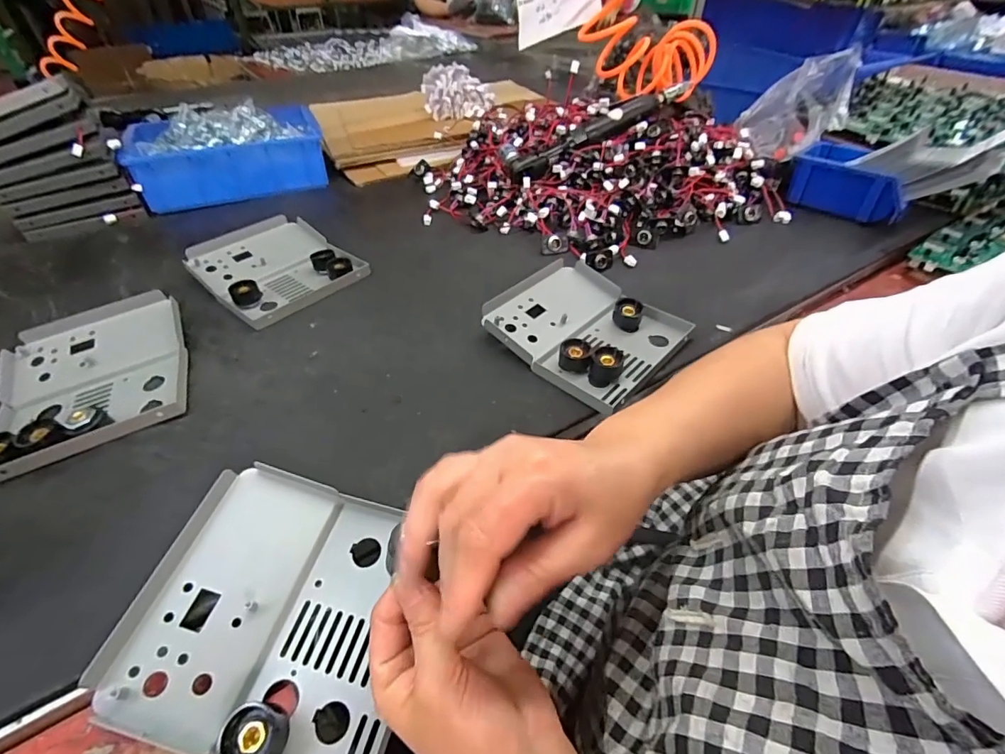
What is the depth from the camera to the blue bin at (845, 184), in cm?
70.3
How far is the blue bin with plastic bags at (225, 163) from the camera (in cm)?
78.5
